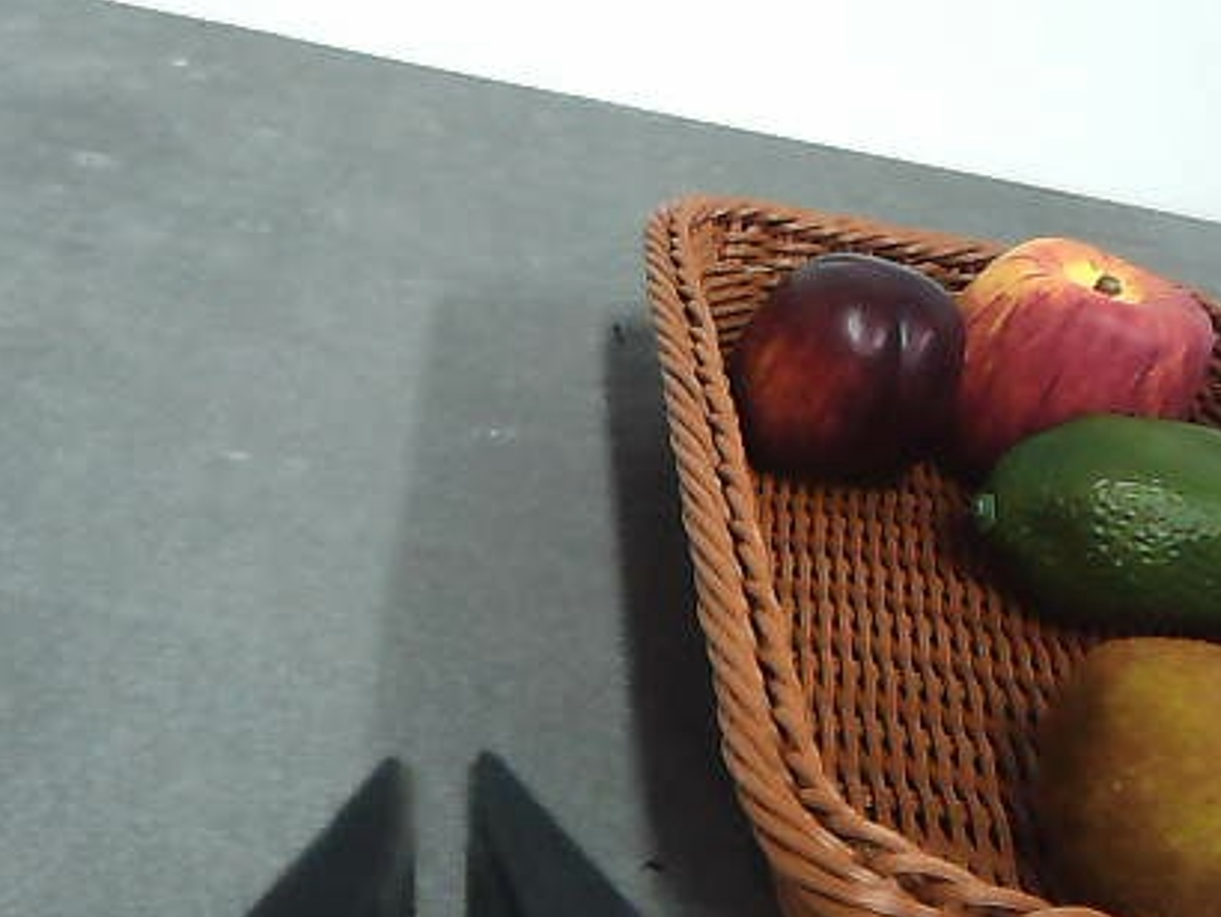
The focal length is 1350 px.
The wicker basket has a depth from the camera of 24.4cm.
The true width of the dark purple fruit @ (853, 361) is 6.0cm.
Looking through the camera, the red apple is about 36.7cm away.
